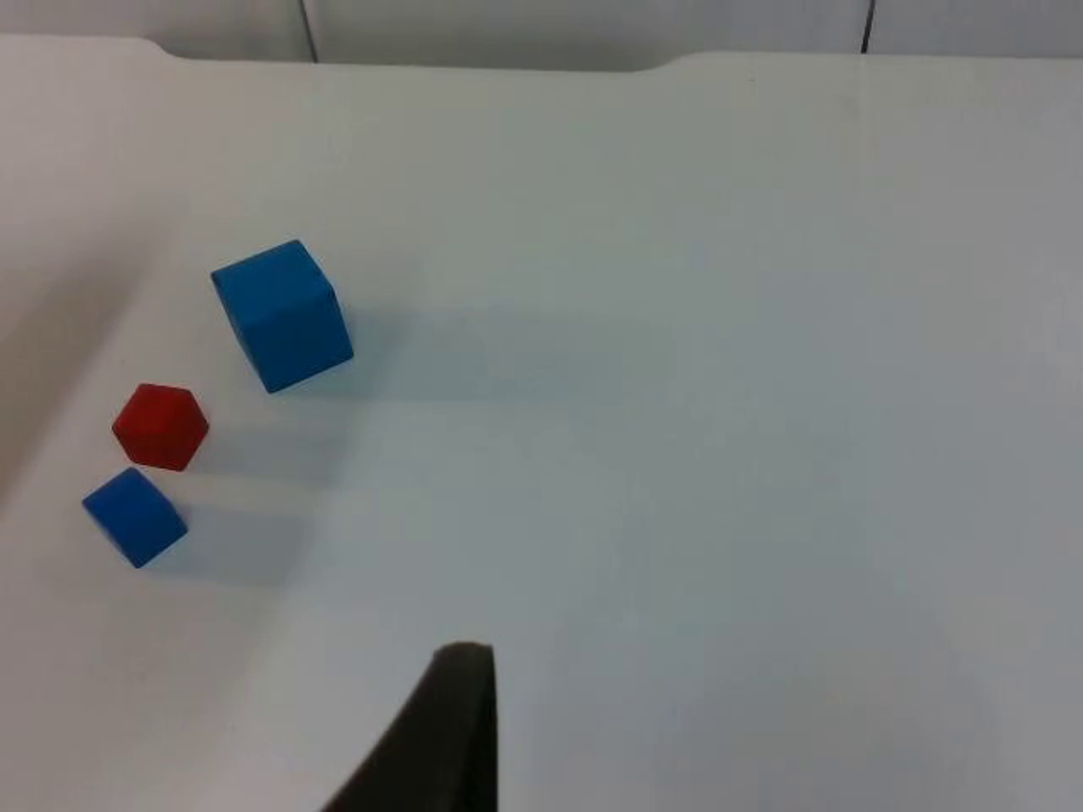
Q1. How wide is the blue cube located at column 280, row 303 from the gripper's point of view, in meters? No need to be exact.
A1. roughly 0.05m

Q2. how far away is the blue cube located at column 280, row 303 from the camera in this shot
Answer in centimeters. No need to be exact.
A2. roughly 52cm

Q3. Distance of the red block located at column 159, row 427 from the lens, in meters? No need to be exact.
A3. roughly 0.50m

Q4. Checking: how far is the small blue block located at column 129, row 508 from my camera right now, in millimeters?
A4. roughly 469mm

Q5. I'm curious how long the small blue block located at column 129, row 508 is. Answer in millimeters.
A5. roughly 40mm

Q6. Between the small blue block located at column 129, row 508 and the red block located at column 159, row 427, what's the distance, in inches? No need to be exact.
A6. roughly 2in

